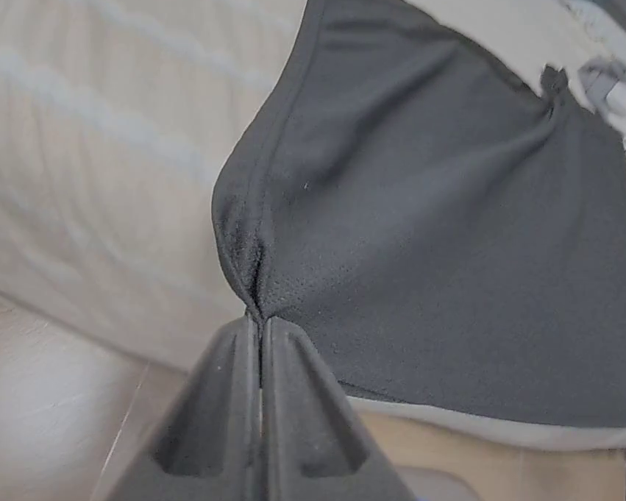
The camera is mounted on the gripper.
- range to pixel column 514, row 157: 333 millimetres.
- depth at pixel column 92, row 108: 166 millimetres.
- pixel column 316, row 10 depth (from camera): 282 millimetres.
